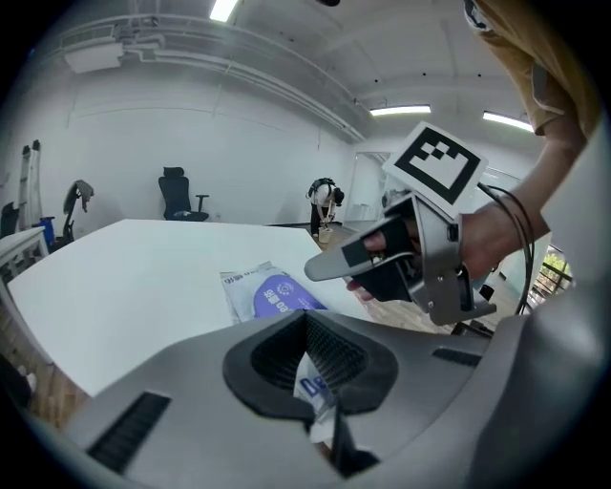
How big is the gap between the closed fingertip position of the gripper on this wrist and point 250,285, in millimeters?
120

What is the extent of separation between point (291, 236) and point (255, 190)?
2.60 metres

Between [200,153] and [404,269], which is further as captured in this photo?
[200,153]

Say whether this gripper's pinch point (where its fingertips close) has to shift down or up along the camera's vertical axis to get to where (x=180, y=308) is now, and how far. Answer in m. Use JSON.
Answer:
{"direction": "down", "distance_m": 0.038}

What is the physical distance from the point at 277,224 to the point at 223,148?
1.96 meters

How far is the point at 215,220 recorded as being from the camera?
7.914ft

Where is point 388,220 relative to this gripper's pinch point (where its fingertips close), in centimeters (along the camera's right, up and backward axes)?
(6.5, 7.2, -0.4)

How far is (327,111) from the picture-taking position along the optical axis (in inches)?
96.26

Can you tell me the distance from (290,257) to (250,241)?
149 mm

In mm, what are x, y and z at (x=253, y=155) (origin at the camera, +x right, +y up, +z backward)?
(-957, 1649, -2422)

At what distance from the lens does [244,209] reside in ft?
8.95

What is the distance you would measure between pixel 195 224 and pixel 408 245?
2.139 feet

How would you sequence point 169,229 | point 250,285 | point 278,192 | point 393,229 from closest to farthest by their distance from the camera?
1. point 393,229
2. point 250,285
3. point 169,229
4. point 278,192

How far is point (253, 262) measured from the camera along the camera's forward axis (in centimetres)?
30.9

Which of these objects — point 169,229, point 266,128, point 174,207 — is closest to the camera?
point 169,229

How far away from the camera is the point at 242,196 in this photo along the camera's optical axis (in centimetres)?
260.3

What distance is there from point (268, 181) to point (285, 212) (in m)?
0.85

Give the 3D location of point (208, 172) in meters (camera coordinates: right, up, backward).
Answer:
(-1.601, 1.169, -2.031)

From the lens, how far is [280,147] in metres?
2.69

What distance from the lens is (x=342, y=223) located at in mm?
4877

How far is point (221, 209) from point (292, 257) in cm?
262.1

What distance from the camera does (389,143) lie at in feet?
10.66

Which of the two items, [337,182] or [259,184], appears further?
[337,182]

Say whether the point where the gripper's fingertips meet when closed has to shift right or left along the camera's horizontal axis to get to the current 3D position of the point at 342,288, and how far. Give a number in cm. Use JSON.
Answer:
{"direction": "right", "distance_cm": 6.7}

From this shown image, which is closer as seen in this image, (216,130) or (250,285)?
(250,285)

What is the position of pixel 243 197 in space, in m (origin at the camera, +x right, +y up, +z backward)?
(-1.165, 0.868, -2.624)

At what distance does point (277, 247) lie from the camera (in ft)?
1.33
